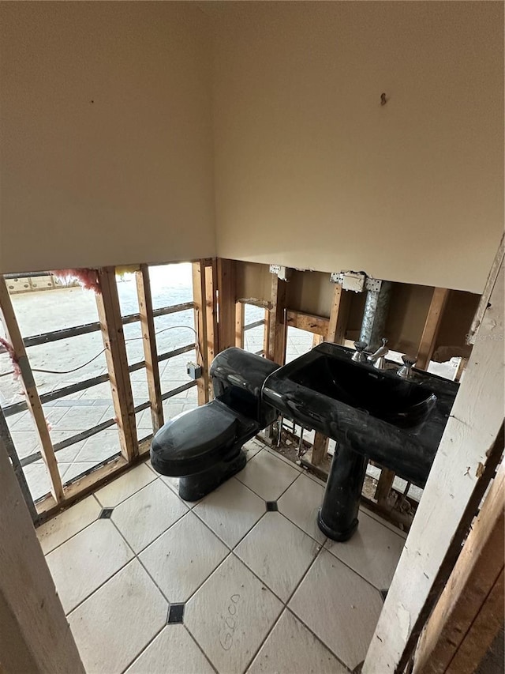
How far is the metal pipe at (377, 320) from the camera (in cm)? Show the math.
Endpoints: (380, 280), (370, 351)
True size ≈ 37.7 cm
Size in pixels = √((380 − 370)² + (351 − 280)²) = 72 px
Focal length ≈ 280 px
Depth = focal length × true size ÷ size in pixels = 280 × 37.7 ÷ 72 = 146.6 cm
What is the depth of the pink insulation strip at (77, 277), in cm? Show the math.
Endpoints: (51, 272), (100, 288)
True size ≈ 27.8 cm
Size in pixels = √((100 − 51)² + (288 − 272)²) = 52 px
Depth = focal length × true size ÷ size in pixels = 280 × 27.8 ÷ 52 = 149.7 cm
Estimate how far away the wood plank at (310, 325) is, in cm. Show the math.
Endpoints: (286, 318), (328, 328)
True size ≈ 28.9 cm
Size in pixels = √((328 − 286)² + (328 − 318)²) = 43 px
Depth = focal length × true size ÷ size in pixels = 280 × 28.9 ÷ 43 = 188.2 cm
